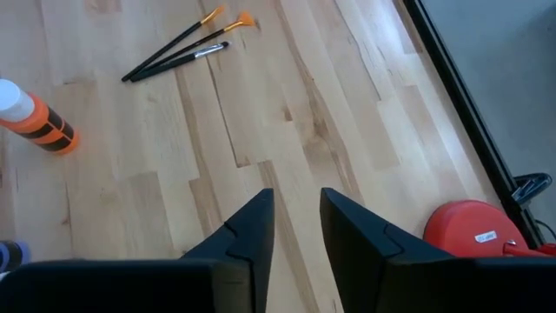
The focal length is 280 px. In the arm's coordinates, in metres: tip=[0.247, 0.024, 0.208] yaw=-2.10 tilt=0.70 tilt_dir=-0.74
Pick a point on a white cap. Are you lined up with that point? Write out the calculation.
White cap: pixel (16, 101)
Spot straight below the gripper: (251, 232)
Offset right in the picture: about -0.191 m
Offset up in the picture: about 0.087 m
Picture right, in the arm's axes = (cos(yaw), sin(yaw)) = (cos(-2.10), sin(-2.10)) = (-0.505, -0.863)
Picture up, in the arm's axes = (-sin(yaw), cos(yaw)) = (0.863, -0.505)
Move = offset right * picture right + offset up * picture up = -0.191 * (-0.505, -0.863) + 0.087 * (0.863, -0.505) = (0.172, 0.121) m
Goal = tip + move = (0.247, 0.024) + (0.172, 0.121) = (0.419, 0.145) m
Distance to move = sqrt(0.172^2 + 0.121^2) = 0.210 m
Lined up (within 0.02 m)? 0.210 >= 0.02, so no
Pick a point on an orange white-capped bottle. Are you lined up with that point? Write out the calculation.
Orange white-capped bottle: pixel (29, 118)
Spot straight below the gripper: (251, 232)
Offset right in the picture: about -0.193 m
Offset up in the picture: about 0.083 m
Picture right, in the arm's axes = (cos(yaw), sin(yaw)) = (cos(-2.10), sin(-2.10)) = (-0.505, -0.863)
Picture up, in the arm's axes = (-sin(yaw), cos(yaw)) = (0.863, -0.505)
Move = offset right * picture right + offset up * picture up = -0.193 * (-0.505, -0.863) + 0.083 * (0.863, -0.505) = (0.169, 0.125) m
Goal = tip + move = (0.247, 0.024) + (0.169, 0.125) = (0.416, 0.149) m
Distance to move = sqrt(0.169^2 + 0.125^2) = 0.210 m
Lined up (within 0.02 m)? 0.210 >= 0.02, so no
